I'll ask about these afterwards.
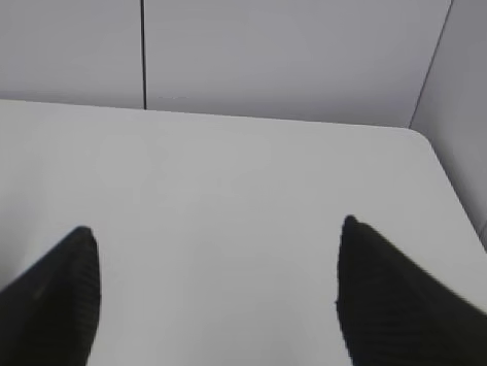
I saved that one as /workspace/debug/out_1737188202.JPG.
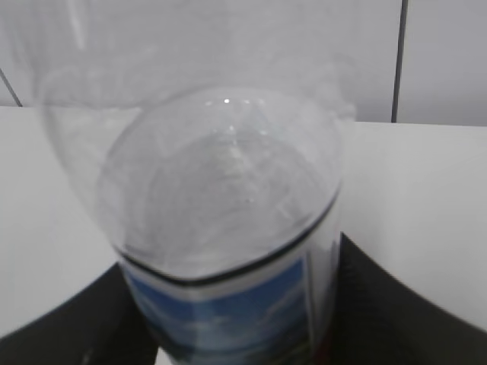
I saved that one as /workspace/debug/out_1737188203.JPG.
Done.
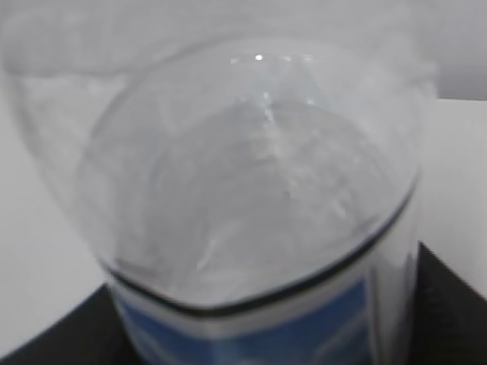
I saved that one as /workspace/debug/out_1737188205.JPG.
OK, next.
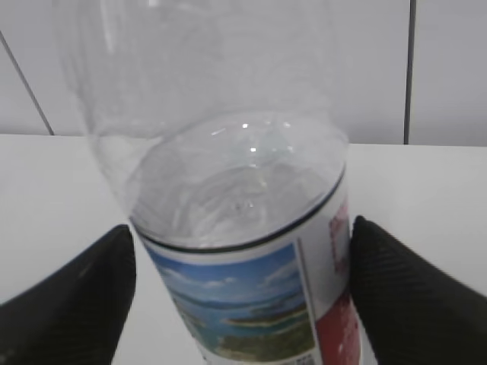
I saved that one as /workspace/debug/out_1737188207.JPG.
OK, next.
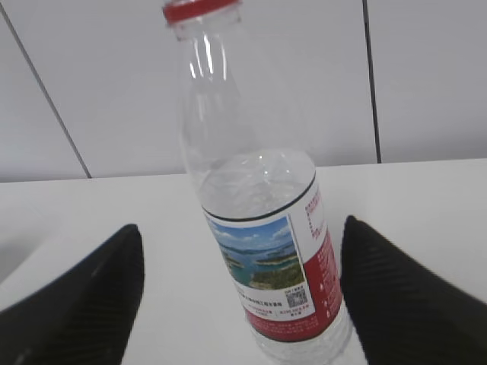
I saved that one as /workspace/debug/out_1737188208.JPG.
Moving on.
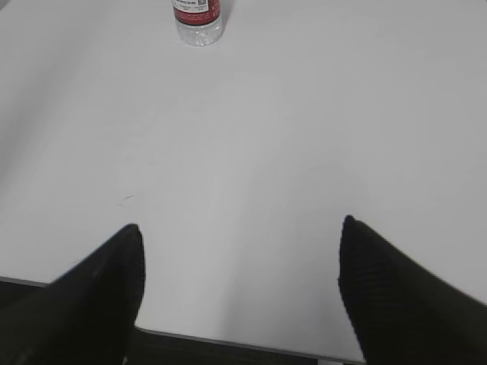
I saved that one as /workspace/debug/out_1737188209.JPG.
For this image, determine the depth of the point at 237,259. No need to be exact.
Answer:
0.35 m.
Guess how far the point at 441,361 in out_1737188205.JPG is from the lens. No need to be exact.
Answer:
0.08 m.
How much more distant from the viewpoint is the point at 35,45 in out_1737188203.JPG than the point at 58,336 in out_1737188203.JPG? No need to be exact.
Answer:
0.31 m.
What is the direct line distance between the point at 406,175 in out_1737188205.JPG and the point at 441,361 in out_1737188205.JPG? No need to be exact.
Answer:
0.19 m.
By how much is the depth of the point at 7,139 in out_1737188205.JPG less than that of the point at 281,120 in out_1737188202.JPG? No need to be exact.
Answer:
0.31 m.
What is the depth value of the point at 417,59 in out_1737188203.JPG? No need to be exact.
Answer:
0.27 m.
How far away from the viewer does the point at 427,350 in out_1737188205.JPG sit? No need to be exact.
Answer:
0.09 m.
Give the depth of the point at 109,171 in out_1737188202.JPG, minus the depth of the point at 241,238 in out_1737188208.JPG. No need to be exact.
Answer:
0.39 m.
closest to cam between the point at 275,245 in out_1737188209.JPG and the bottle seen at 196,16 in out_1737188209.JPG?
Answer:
The point at 275,245 in out_1737188209.JPG.
